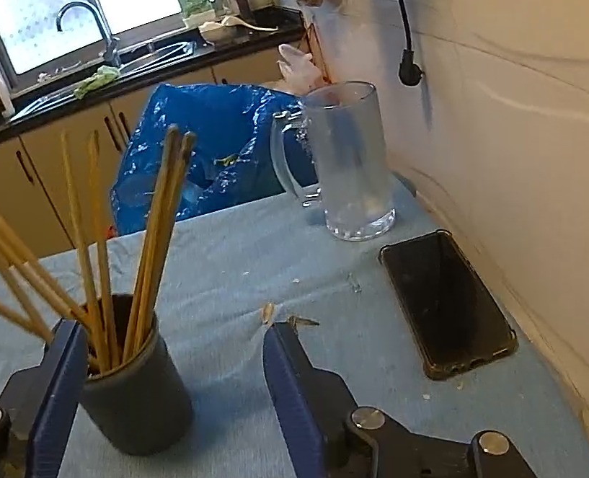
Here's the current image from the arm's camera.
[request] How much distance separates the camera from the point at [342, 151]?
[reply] The point at [342, 151] is at a depth of 16.7 inches.
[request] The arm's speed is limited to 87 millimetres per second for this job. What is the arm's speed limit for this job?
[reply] The arm's speed limit is 87 millimetres per second.
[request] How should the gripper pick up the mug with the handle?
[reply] Grip it gently but firmly by the handle and keep it upright, since it may be breakable.
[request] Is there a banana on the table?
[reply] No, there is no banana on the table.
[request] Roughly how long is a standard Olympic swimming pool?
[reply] About 50 metres
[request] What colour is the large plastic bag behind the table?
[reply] The large plastic bag is blue.
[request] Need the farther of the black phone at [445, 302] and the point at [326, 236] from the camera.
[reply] Measured from the camera, the farther of the black phone at [445, 302] and the point at [326, 236] is the point at [326, 236].
